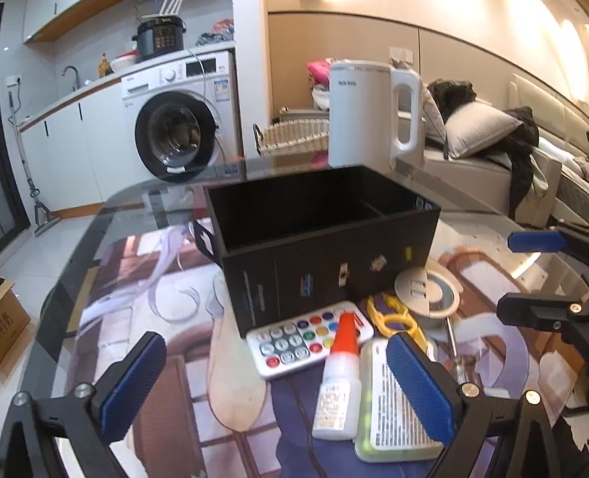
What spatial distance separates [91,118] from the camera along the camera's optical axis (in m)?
1.12

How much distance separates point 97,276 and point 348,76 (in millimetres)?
500

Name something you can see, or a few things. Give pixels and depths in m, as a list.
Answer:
- white kettle [369, 118]: 0.442 m
- round silver USB socket [429, 292]: 0.189 m
- red cap [346, 338]: 0.154 m
- black open box [322, 247]: 0.164 m
- label [395, 414]: 0.110 m

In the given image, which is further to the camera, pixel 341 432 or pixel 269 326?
pixel 269 326

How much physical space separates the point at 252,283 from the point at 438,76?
2064mm

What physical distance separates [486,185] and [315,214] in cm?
127.3

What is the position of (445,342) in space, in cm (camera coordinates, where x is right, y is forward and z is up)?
(11.7, 16.6, -7.6)

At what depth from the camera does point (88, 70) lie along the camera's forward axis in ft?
4.17

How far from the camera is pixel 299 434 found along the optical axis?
118 millimetres

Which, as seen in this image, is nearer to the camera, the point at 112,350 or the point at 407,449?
the point at 407,449

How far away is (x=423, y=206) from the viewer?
21.1 centimetres

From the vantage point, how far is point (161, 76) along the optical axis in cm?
98.7

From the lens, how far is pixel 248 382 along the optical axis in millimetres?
148

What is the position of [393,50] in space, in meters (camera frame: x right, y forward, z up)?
(0.692, 1.371, 1.299)

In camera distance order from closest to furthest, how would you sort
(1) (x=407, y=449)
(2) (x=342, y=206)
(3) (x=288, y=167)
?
1. (1) (x=407, y=449)
2. (2) (x=342, y=206)
3. (3) (x=288, y=167)

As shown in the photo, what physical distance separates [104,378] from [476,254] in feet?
1.13

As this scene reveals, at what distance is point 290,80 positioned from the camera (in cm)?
151.7

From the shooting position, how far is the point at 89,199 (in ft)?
4.67
